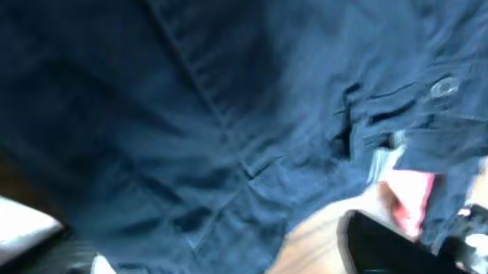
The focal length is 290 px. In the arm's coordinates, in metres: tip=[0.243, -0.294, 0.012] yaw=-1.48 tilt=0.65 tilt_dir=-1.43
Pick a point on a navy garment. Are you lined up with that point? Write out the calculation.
Navy garment: pixel (191, 92)
Where the gripper would land if lowered vertically: (182, 191)
Gap right in the picture ≈ 0.007 m
Gap up in the picture ≈ 0.039 m
Picture right, in the arm's axes = (cos(yaw), sin(yaw)) = (cos(-1.48), sin(-1.48)) = (0.091, -0.996)
Picture up, in the arm's axes = (-sin(yaw), cos(yaw)) = (0.996, 0.091)
Move = gap right · picture right + gap up · picture up = 0.007 · (0.091, -0.996) + 0.039 · (0.996, 0.091) = (0.039, -0.003) m
Target = tip + move = (0.243, -0.294) + (0.039, -0.003) = (0.282, -0.297) m
Length of the move = √(0.039² + (-0.003)²) = 0.039 m
Lined up (within 0.02 m)? 0.039 ≥ 0.02, so no
